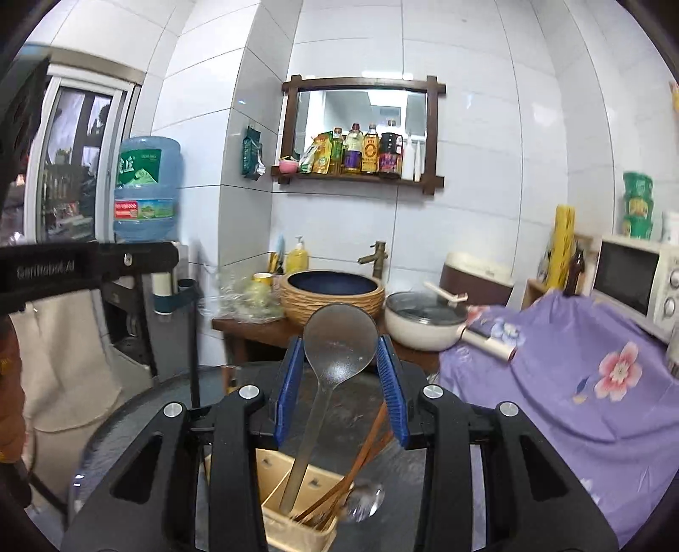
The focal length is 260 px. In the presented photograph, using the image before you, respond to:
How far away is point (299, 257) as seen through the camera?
3.867 feet

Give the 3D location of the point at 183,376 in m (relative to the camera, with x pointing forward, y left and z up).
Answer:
(0.533, 0.387, -0.255)

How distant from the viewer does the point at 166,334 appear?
2.716ft

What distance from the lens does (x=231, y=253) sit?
0.966 metres

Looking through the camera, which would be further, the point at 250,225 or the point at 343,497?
the point at 250,225

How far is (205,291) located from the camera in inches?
36.28

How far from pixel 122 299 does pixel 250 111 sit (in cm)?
88.2

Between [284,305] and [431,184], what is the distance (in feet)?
2.518

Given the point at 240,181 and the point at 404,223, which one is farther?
the point at 404,223

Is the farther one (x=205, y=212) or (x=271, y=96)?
(x=271, y=96)

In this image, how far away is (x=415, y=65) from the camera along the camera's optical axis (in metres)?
0.932

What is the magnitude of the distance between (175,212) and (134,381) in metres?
0.737

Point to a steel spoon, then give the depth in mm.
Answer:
(340,340), 131 mm

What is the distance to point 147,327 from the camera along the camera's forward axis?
0.730 meters

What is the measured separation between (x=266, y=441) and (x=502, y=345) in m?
0.752

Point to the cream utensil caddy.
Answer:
(293, 516)

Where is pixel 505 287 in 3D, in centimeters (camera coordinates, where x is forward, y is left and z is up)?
(85.8, -63.8, -5.0)

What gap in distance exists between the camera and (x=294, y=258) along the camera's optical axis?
3.857 ft

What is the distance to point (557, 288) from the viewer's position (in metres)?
0.796
